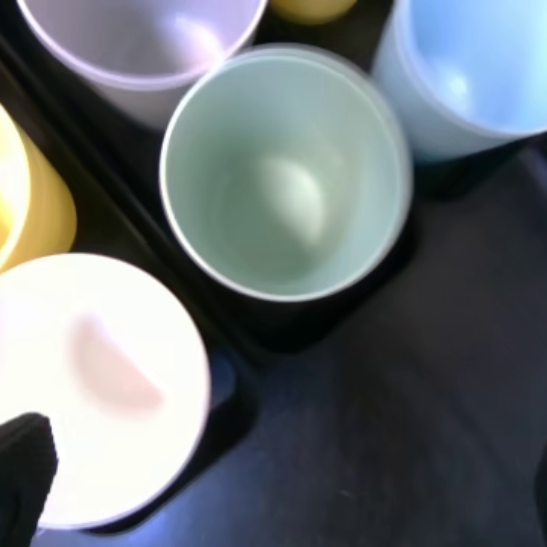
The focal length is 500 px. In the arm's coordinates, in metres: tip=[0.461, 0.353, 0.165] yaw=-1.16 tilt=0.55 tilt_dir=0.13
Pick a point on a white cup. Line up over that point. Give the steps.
White cup: at (69, 379)
Spot straight below the gripper: (247, 359)
Error right in the image ≈ -0.061 m
Error up in the image ≈ 0.004 m
Image right, in the arm's axes = (cos(yaw), sin(yaw)) = (cos(-1.16), sin(-1.16)) = (0.399, -0.917)
Image up, in the arm's axes = (-sin(yaw), cos(yaw)) = (0.917, 0.399)
Move = error right × image right + error up × image up = -0.061 × (0.399, -0.917) + 0.004 × (0.917, 0.399) = (-0.021, 0.058) m
Target = tip + move = (0.461, 0.353) + (-0.021, 0.058) = (0.440, 0.411) m
Length of the move = √((-0.021)² + 0.058²) = 0.062 m
Lined up to begin with (within 0.02 m)? 0.062 ≥ 0.02, so no
